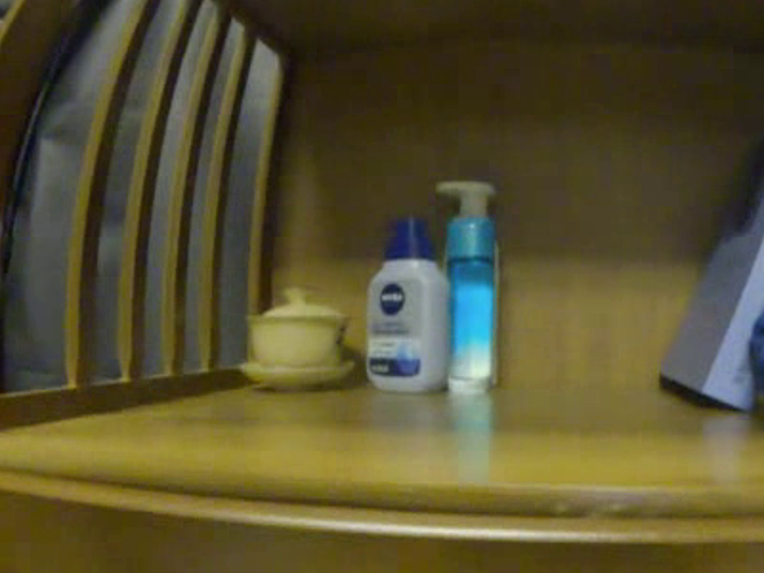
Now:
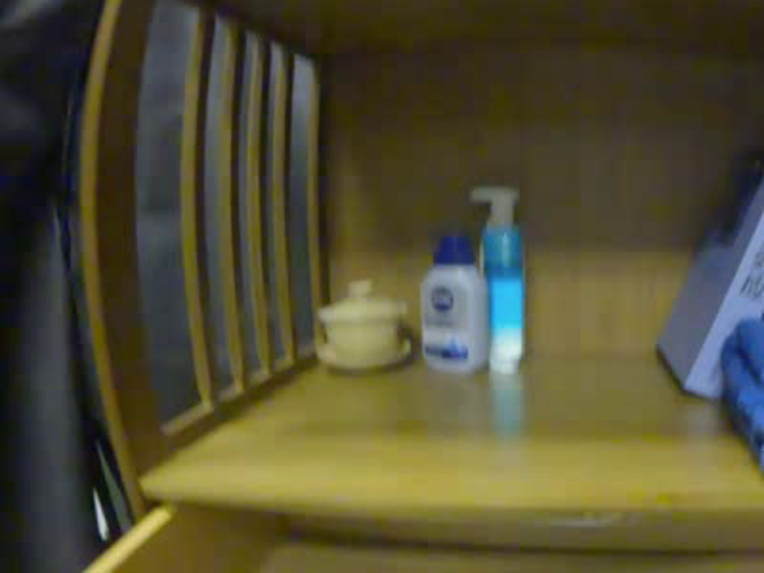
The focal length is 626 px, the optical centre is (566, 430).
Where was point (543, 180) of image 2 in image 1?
[525, 183]
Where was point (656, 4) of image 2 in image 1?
out of view
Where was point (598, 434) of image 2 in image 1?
[585, 432]
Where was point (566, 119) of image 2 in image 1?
[551, 115]
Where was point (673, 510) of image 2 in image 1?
[717, 499]
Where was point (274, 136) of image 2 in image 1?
[221, 111]
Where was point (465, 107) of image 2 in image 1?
[439, 104]
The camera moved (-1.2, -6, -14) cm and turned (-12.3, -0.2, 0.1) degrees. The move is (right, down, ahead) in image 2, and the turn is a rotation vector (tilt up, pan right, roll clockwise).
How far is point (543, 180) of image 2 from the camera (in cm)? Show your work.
In image 1: (525, 183)
Lens distortion: too large to triangulate
Depth ≈ 56.8 cm
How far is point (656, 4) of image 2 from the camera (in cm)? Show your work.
In image 1: out of view, so can't triangulate
Depth ≈ 38.8 cm
